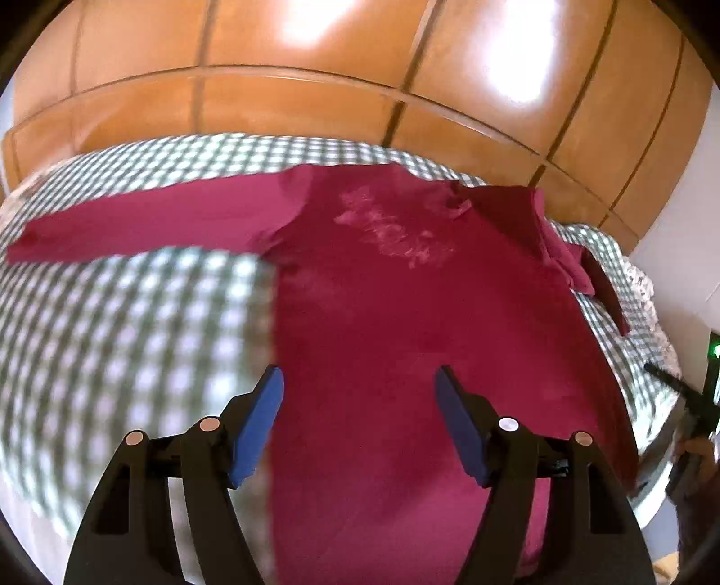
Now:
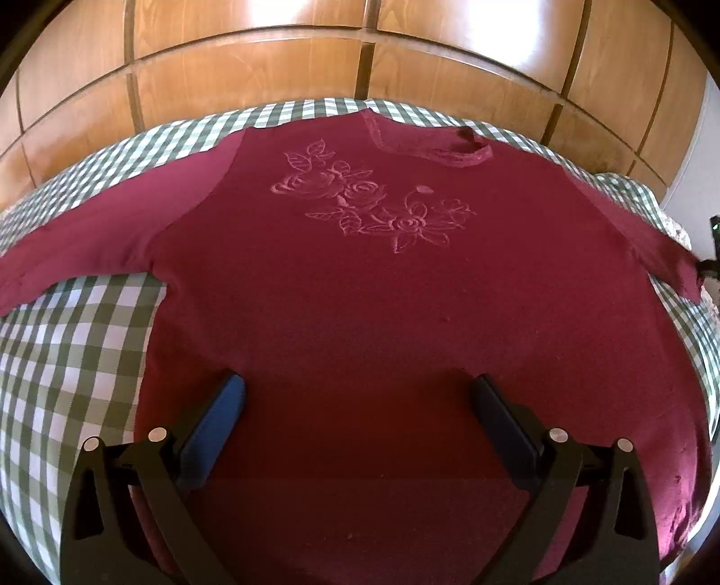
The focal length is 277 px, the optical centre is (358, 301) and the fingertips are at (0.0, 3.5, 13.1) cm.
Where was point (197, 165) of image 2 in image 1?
[270, 186]
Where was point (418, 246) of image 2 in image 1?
[422, 269]
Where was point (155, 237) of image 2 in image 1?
[261, 237]
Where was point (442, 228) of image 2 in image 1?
[435, 262]
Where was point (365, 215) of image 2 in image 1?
[393, 247]
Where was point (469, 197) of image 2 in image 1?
[452, 243]
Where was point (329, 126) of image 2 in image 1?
[368, 174]
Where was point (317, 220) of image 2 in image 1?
[365, 245]
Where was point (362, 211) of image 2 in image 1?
[391, 244]
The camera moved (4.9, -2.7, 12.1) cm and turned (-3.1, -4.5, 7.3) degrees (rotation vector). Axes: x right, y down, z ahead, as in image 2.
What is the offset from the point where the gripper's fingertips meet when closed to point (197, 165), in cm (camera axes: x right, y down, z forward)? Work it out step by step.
Match in image 1: (270, 186)
Lens distortion: too large to triangulate
Estimated depth ≈ 18.6 cm
Right of the camera ≈ -13.7 cm
Down from the camera ≈ -11.6 cm
Offset = (right, down, depth) - fingertips = (-13.7, -11.6, 18.6) - (0.0, 3.5, 13.1) = (-13.7, -15.1, 5.5) cm
Would the fingertips close on that exact spot? no
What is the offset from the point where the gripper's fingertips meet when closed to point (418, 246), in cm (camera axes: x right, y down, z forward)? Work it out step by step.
Match in image 1: (422, 269)
Lens distortion: too large to triangulate
Estimated depth ≈ 14.6 cm
Right of the camera ≈ 3.3 cm
Down from the camera ≈ -3.0 cm
Offset = (right, down, depth) - fingertips = (3.3, -3.0, 14.6) - (0.0, 3.5, 13.1) = (3.3, -6.5, 1.5) cm
Would the fingertips close on that exact spot? no
